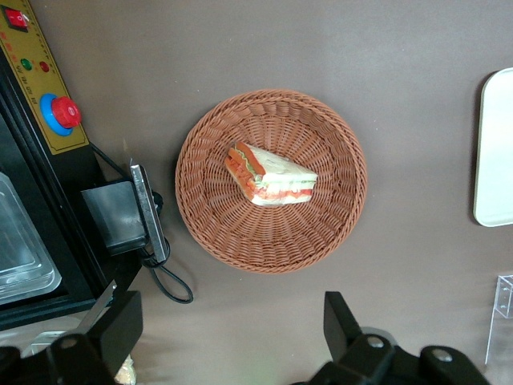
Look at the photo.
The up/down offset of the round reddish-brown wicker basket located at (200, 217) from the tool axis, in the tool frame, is 0.04 m down.
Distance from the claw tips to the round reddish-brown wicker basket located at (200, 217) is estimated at 0.36 m.
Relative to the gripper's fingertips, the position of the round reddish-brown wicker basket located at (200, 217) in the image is higher.
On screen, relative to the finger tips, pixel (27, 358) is lower.
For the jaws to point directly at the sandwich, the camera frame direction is up.
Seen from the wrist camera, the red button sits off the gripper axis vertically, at 0.12 m up.
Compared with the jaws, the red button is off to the left.
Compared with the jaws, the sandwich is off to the right.
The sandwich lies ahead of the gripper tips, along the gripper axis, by 0.24 m.
